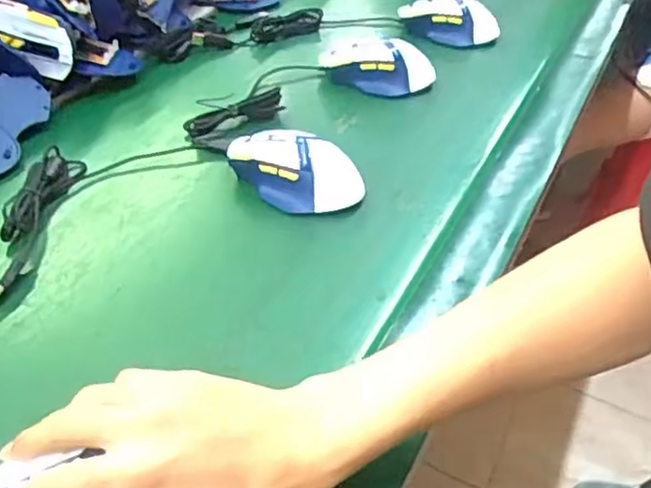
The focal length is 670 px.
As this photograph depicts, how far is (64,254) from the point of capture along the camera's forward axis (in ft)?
1.614

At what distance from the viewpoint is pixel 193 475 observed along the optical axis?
1.004ft

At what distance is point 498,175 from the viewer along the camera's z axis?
587mm

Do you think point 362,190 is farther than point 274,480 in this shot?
Yes

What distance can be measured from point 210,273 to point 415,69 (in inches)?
12.71

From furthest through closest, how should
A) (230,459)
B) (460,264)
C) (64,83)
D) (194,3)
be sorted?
(194,3)
(64,83)
(460,264)
(230,459)

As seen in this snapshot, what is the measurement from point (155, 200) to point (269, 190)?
9.5 cm

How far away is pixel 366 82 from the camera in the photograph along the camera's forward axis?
68.4 centimetres

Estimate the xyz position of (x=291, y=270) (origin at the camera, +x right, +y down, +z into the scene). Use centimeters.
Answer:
(-2.7, 2.1, 52.4)

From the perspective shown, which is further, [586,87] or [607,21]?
[607,21]

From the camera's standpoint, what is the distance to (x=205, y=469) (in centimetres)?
30.8

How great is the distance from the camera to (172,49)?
0.731 metres

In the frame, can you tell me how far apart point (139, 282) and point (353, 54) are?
338mm

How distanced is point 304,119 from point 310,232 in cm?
15.6

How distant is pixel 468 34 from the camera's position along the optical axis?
0.783 m

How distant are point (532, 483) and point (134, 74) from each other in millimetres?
971

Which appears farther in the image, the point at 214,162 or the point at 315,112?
the point at 315,112

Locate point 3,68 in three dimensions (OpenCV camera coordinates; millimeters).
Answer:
(-286, -156, 596)

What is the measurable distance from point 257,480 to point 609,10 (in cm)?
78.6

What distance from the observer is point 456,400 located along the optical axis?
1.092ft

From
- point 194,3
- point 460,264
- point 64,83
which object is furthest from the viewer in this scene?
point 194,3

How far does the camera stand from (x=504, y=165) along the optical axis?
60.2 cm

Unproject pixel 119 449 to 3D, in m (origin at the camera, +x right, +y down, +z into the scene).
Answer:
(-0.095, 0.095, 0.308)
